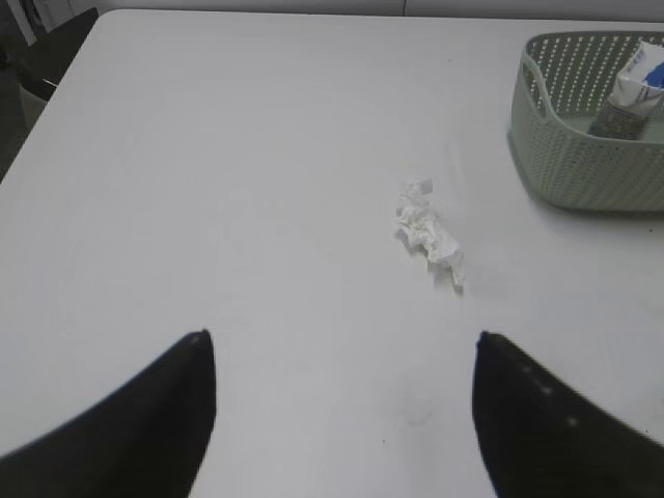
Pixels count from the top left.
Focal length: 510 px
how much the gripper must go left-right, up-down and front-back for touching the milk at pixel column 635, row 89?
Right 228 mm, then up 38 mm, then forward 312 mm
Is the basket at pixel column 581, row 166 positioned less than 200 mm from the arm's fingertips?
No
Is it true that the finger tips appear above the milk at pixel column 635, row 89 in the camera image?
No
